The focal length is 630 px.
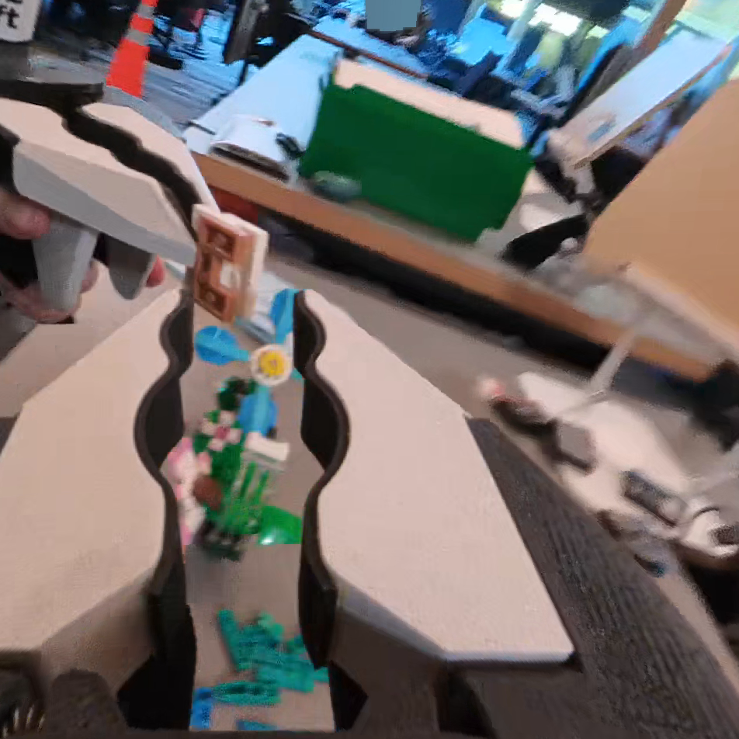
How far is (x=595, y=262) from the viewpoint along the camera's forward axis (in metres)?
0.72

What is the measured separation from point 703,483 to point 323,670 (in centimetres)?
48.1

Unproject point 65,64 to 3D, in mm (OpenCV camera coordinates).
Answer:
(-128, -128, 236)

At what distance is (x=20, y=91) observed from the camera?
0.20 meters

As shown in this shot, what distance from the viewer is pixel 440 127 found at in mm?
799

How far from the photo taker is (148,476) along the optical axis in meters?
0.08

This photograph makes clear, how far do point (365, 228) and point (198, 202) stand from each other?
0.62 m

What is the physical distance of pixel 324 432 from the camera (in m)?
0.10

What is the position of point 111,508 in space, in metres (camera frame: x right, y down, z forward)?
(-0.034, 0.018, 0.075)

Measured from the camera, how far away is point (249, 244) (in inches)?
5.99

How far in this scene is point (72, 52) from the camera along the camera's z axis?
3.98 m

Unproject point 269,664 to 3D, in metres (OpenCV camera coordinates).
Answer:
(-0.057, 0.154, 0.330)

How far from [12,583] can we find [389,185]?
0.82 meters

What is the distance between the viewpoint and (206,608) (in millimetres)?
339

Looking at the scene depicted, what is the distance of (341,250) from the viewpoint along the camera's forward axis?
819 millimetres
